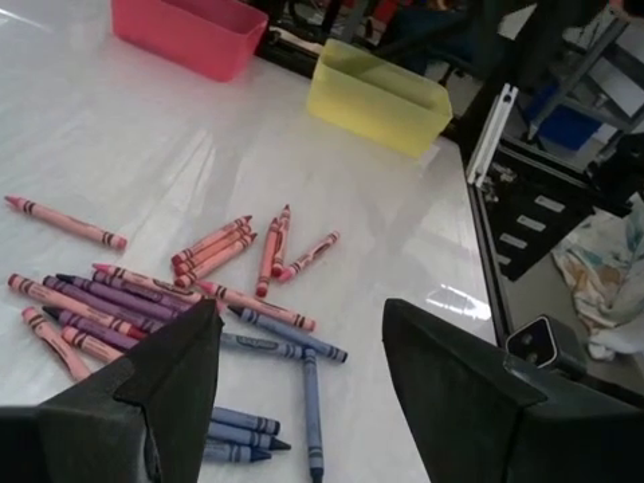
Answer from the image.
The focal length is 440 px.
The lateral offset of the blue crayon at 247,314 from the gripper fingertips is 2.0 centimeters to the left.
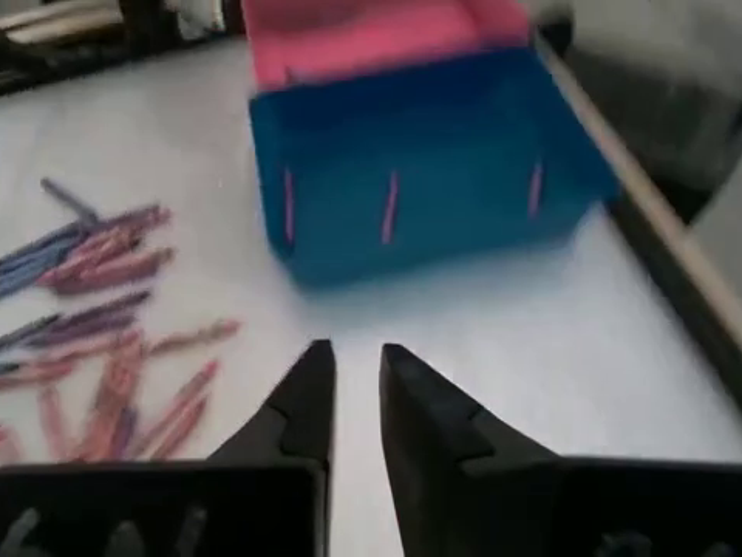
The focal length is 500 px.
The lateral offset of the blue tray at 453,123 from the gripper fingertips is 12.9 centimeters to the right.
